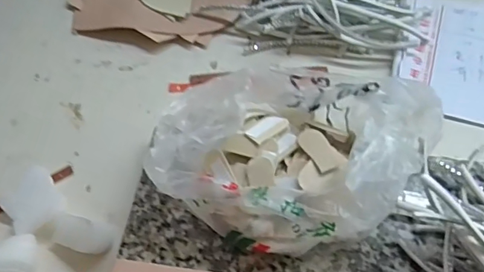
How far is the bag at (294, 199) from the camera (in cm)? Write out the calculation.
Edges: (150, 141), (420, 169)
Real span ≈ 19.3 cm
Span in pixels = √((420 − 150)² + (169 − 141)²) = 271 px
Focal length ≈ 470 px
Depth = focal length × real span / span in pixels = 470 × 19.3 / 271 = 33.5 cm
